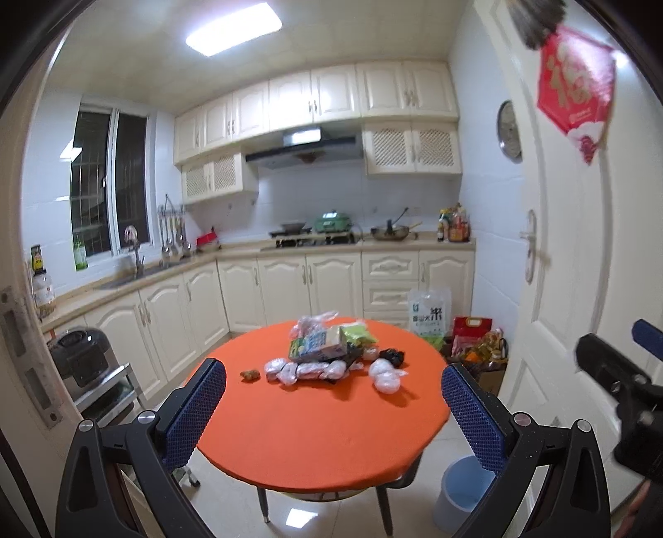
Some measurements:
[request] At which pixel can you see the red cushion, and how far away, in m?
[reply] no red cushion visible
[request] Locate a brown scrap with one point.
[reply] (250, 375)
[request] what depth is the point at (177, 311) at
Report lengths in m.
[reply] 1.65
